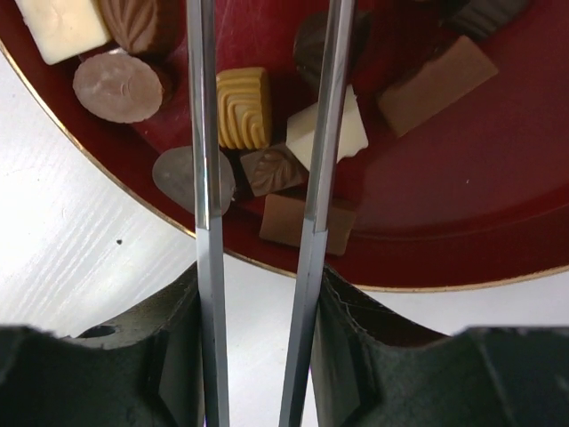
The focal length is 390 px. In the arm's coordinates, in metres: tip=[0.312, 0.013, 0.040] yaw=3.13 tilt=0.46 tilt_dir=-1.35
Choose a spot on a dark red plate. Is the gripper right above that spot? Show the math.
Dark red plate: at (497, 196)
Where the gripper would land: (263, 244)
Offset right in the picture ≈ 0.094 m
Offset up in the picture ≈ 0.019 m
Picture right, in the arm's axes = (cos(yaw), sin(yaw)) = (cos(3.13), sin(3.13)) = (-1.000, 0.012)
Picture up, in the arm's axes = (-sin(yaw), cos(yaw)) = (-0.012, -1.000)
Move = offset right × picture right + offset up × picture up = 0.094 × (-1.000, 0.012) + 0.019 × (-0.012, -1.000) = (-0.094, -0.018) m
Goal = tip + move = (0.312, 0.013) + (-0.094, -0.018) = (0.218, -0.005) m
Distance to move = √((-0.094)² + (-0.018)²) = 0.096 m
Lined up (within 0.02 m)? 0.096 ≥ 0.02, so no
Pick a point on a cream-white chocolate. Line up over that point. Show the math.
Cream-white chocolate: at (62, 21)
Where the gripper would land: (263, 244)
Offset right in the picture ≈ -0.071 m
Offset up in the picture ≈ 0.083 m
Picture right, in the arm's axes = (cos(yaw), sin(yaw)) = (cos(3.13), sin(3.13)) = (-1.000, 0.012)
Picture up, in the arm's axes = (-sin(yaw), cos(yaw)) = (-0.012, -1.000)
Move = offset right × picture right + offset up × picture up = -0.071 × (-1.000, 0.012) + 0.083 × (-0.012, -1.000) = (0.070, -0.084) m
Goal = tip + move = (0.312, 0.013) + (0.070, -0.084) = (0.382, -0.071) m
Distance to move = √(0.070² + (-0.084)²) = 0.109 m
Already lined up (within 0.02 m)? 0.109 ≥ 0.02, so no
